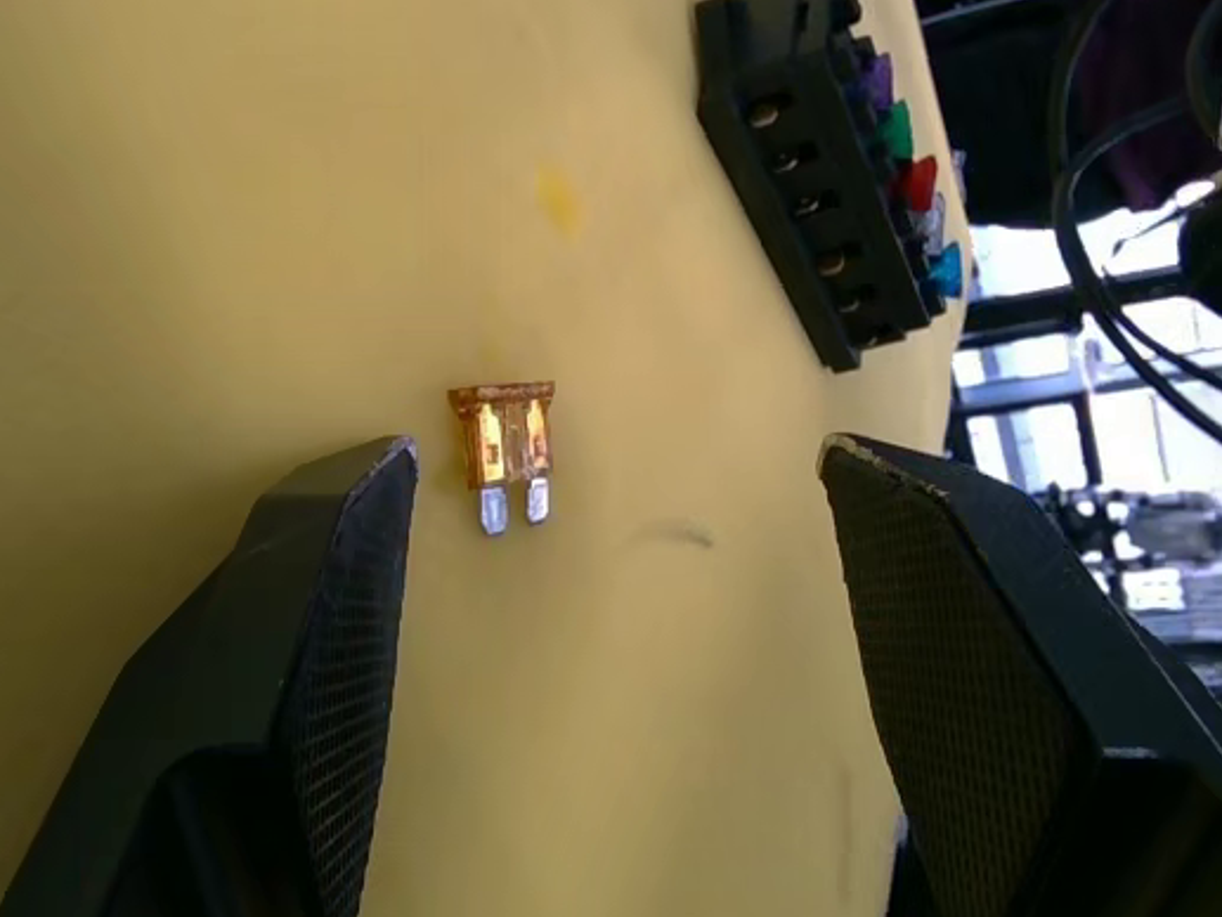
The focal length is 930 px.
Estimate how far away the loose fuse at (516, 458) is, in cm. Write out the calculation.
Actual span ~ 1.8 cm
Endpoints: (498, 383), (533, 523)
Span in pixels = sqrt((533 - 498)**2 + (523 - 383)**2) = 144 px
Distance from the camera = focal length * actual span / span in pixels = 930 * 1.8 / 144 = 11.6 cm
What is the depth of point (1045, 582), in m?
0.064
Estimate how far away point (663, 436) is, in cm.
15.4
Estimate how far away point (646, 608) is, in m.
0.137
